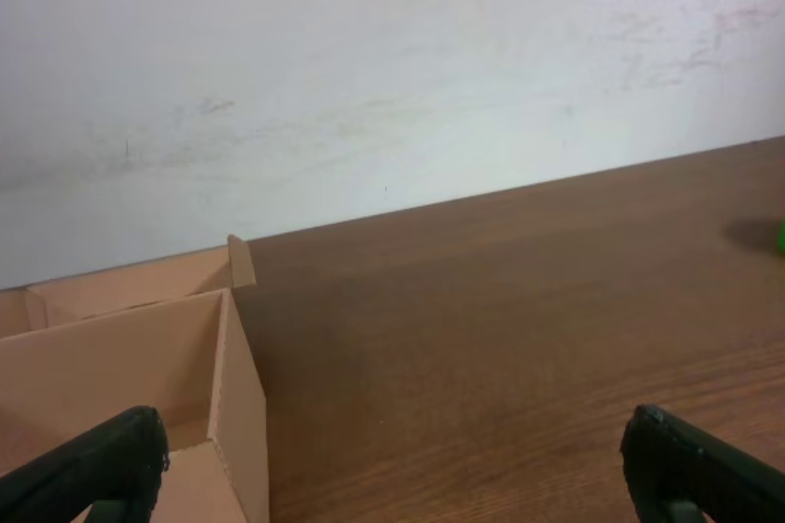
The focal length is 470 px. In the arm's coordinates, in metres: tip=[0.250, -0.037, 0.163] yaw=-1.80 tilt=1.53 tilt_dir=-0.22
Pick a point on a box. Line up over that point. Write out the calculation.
Box: at (31, 385)
Going straight down, the gripper lands: below the image
Offset right in the image ≈ -0.256 m
Offset up in the image ≈ 0.162 m
Image right, in the arm's axes = (cos(yaw), sin(yaw)) = (cos(-1.80), sin(-1.80)) = (-0.227, -0.974)
Image up, in the arm's axes = (-sin(yaw), cos(yaw)) = (0.974, -0.227)
Move = offset right × image right + offset up × image up = -0.256 × (-0.227, -0.974) + 0.162 × (0.974, -0.227) = (0.216, 0.213) m
Target = tip + move = (0.250, -0.037) + (0.216, 0.213) = (0.466, 0.176) m
Distance to move = √(0.216² + 0.213²) = 0.303 m
Lined up before moving (within 0.02 m)? 0.303 ≥ 0.02, so no
